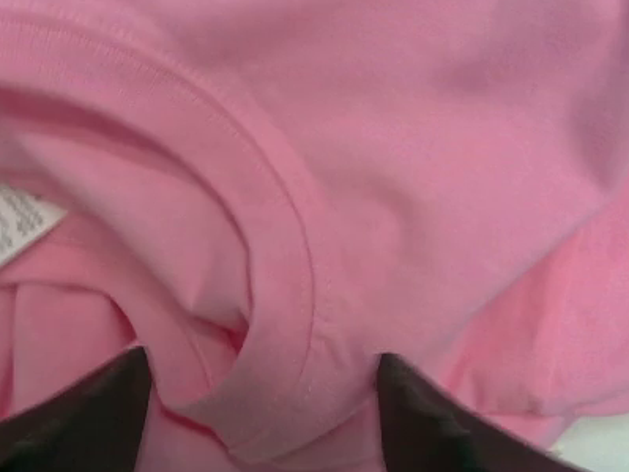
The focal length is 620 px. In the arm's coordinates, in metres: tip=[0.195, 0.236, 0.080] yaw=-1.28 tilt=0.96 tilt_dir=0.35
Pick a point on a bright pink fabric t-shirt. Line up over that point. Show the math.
Bright pink fabric t-shirt: pixel (478, 144)
Going straight down, the gripper lands at: (266, 366)
Offset right in the picture ~ 0.056 m
Offset up in the picture ~ 0.059 m
Picture right, in the arm's axes = (cos(yaw), sin(yaw)) = (cos(-1.28), sin(-1.28)) = (0.287, -0.958)
Picture up, in the arm's axes = (-sin(yaw), cos(yaw)) = (0.958, 0.287)
Move = offset right * picture right + offset up * picture up = 0.056 * (0.287, -0.958) + 0.059 * (0.958, 0.287) = (0.073, -0.037) m
Goal = tip + move = (0.195, 0.236) + (0.073, -0.037) = (0.268, 0.199) m
Distance to move = sqrt(0.073**2 + (-0.037)**2) = 0.082 m
Lined up to begin with (within 0.02 m)? 0.082 >= 0.02, so no
